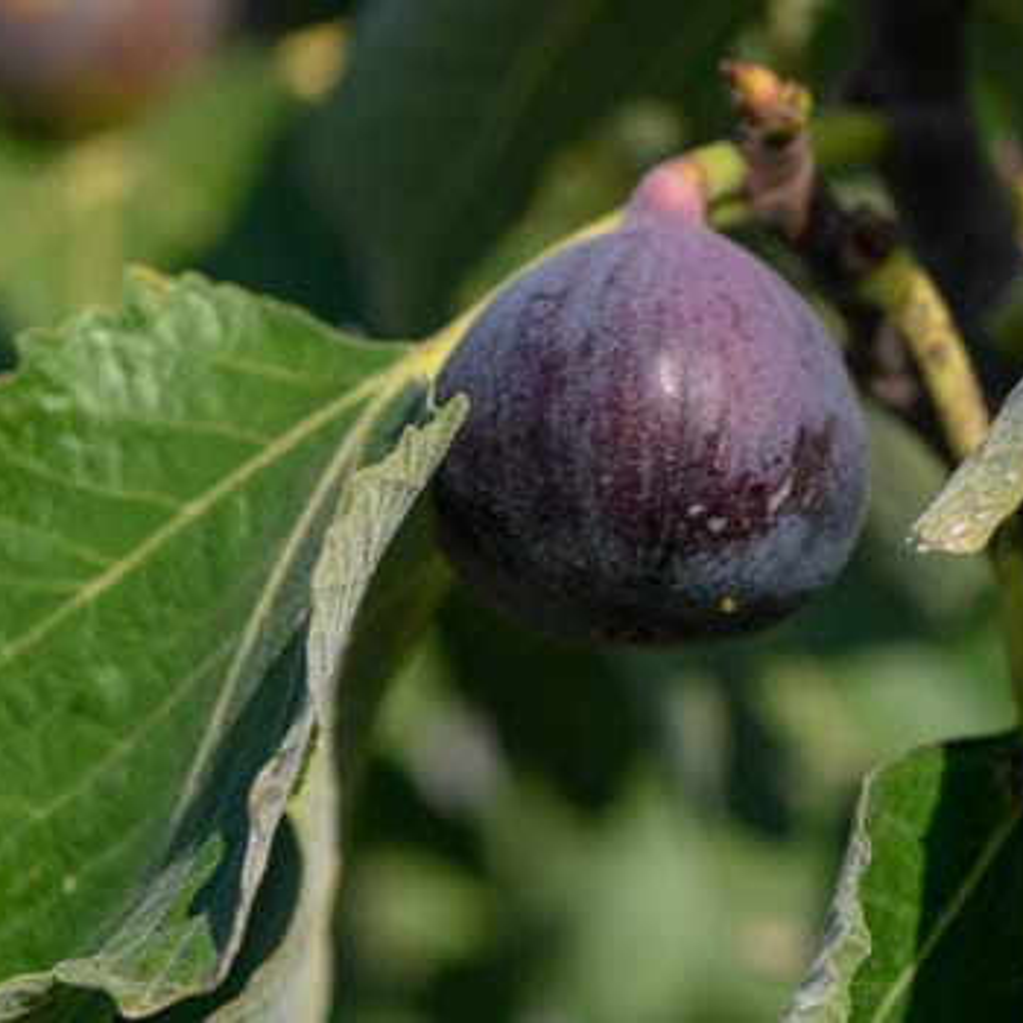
Does the purple fig at (650,434) fit in 1 inch of space side to side? (Y/N)
N

How far into the scene is the purple fig at (650,434), counting from the camera? Tell me briefly.
About 18.3 inches from the camera.

